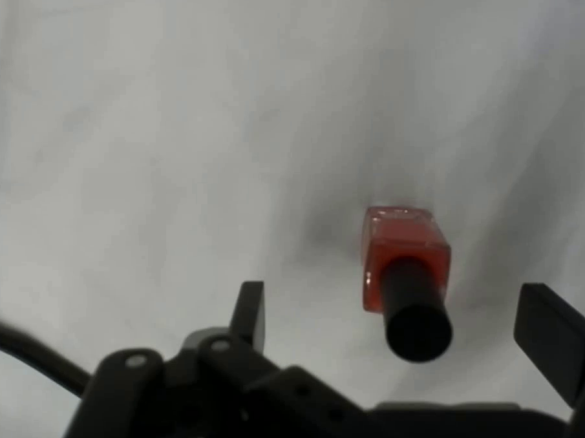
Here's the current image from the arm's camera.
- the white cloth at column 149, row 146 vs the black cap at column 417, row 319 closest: The black cap
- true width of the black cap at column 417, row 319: 0.7 inches
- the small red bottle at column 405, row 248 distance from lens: 6.1 inches
